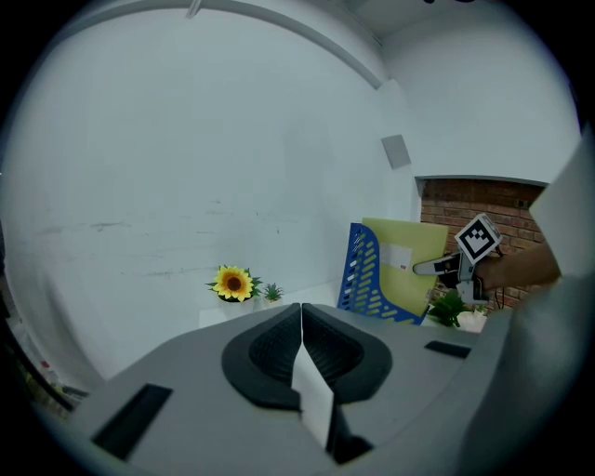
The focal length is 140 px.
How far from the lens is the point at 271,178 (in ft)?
1.473

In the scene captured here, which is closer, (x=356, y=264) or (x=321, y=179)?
(x=356, y=264)

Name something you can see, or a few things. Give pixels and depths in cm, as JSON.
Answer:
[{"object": "white label", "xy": [402, 258], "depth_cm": 30.2}]

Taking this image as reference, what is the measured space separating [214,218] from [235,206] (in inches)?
2.89

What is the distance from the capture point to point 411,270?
0.919 ft

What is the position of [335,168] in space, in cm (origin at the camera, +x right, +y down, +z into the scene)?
(16.7, -29.9, 57.3)

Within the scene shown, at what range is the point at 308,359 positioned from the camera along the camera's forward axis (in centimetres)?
26.3

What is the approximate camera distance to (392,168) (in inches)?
32.34

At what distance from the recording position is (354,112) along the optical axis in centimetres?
58.9

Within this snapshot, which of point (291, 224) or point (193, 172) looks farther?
point (291, 224)

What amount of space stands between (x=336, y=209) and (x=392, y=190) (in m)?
0.578

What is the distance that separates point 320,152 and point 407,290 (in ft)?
1.866

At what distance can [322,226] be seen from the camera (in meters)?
0.582

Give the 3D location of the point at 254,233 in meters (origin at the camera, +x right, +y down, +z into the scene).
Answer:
(-0.142, -0.008, 0.452)

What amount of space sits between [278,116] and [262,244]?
1.554 feet

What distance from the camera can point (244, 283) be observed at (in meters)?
0.343

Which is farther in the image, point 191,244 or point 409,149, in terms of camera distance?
point 409,149

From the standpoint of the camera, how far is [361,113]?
61.5cm
